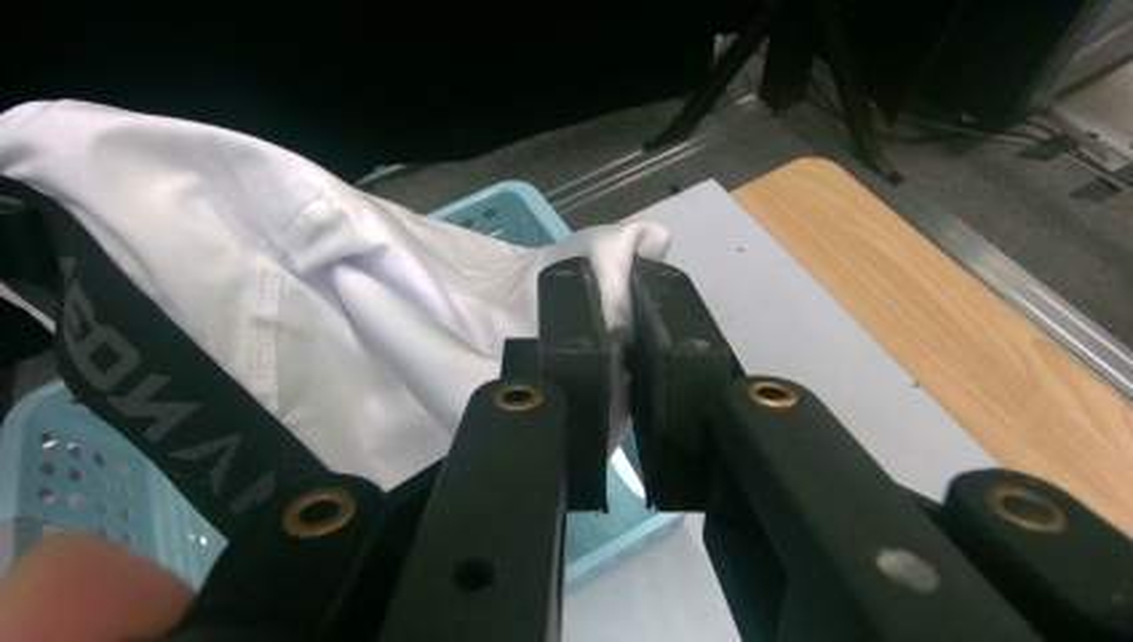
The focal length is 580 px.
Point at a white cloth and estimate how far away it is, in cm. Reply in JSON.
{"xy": [351, 300], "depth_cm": 15.2}
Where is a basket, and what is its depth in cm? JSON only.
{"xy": [84, 485], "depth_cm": 30.8}
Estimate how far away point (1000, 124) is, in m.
1.29
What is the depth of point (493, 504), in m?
0.06
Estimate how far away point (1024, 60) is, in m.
1.16
